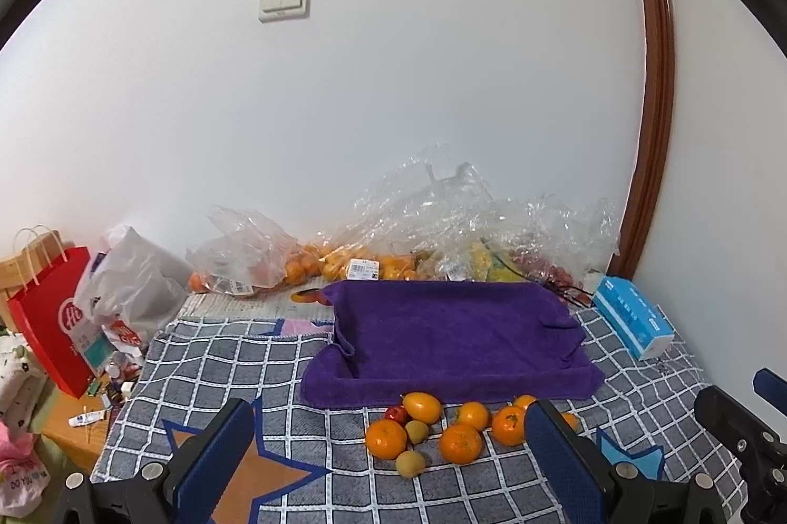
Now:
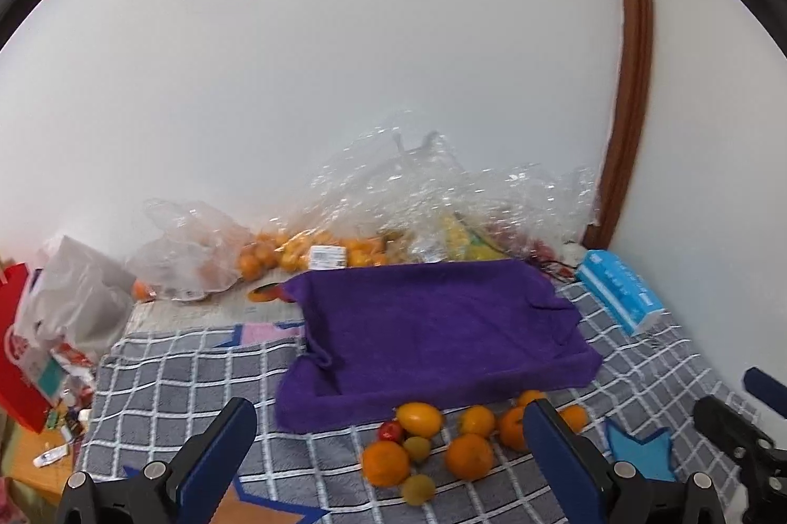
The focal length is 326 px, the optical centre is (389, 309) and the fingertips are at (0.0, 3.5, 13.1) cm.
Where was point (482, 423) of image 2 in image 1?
[477, 418]
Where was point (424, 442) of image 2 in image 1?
[423, 427]
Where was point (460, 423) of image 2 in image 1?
[457, 415]
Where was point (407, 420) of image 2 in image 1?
[411, 407]
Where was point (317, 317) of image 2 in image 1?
[347, 317]
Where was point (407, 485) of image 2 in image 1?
[401, 459]
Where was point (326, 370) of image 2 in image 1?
[349, 360]
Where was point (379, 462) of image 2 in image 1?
[380, 437]
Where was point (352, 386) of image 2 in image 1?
[370, 375]
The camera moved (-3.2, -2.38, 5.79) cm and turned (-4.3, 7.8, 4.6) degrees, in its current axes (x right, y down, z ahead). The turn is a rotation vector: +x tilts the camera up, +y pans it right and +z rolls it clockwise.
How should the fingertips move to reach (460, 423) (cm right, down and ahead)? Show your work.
In image 1: (457, 415)
Lens distortion: small
With the camera's turn undone = (457, 415) rotated by (4.3, -7.8, -4.6) degrees = (418, 383)
Disparity in x = 418 − 460 = -42 px
Pixels from centre = 418 − 389 = 29 px
Depth = (focal length × move right − pixels from centre × move ahead) / disparity = (326 × (-3.2) − 29 × 5.79) / (-42) = (-1043.2 − 167.91) / (-42) = -1211.11 / (-42) = 28.8 cm
Right of the camera ≈ 6.6 cm
Down from the camera ≈ 10.8 cm
From the fingertips = (right, down, depth) − fingertips = (6.6, 10.8, 28.8) − (0.0, 3.5, 13.1) = (6.6, 7.3, 15.7) cm
Between the fingers? no
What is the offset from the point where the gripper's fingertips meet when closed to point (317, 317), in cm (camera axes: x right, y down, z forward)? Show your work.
In image 1: (347, 317)
Lens distortion: small
With the camera's turn undone = (347, 317) rotated by (4.3, -7.8, -4.6) degrees = (301, 298)
Disparity in y = 298 − 317 = -19 px
Pixels from centre = 298 − 309 = -11 px
Depth = (focal length × move down − pixels from centre × move ahead) / disparity = (326 × (-2.38) − (-11) × 5.79) / (-19) = (-775.88 − (-63.69)) / (-19) = -712.19 / (-19) = 37.5 cm
Right of the camera ≈ -8.5 cm
Down from the camera ≈ 0.9 cm
From the fingertips = (right, down, depth) − fingertips = (-8.5, 0.9, 37.5) − (0.0, 3.5, 13.1) = (-8.5, -2.6, 24.4) cm
Between the fingers? no
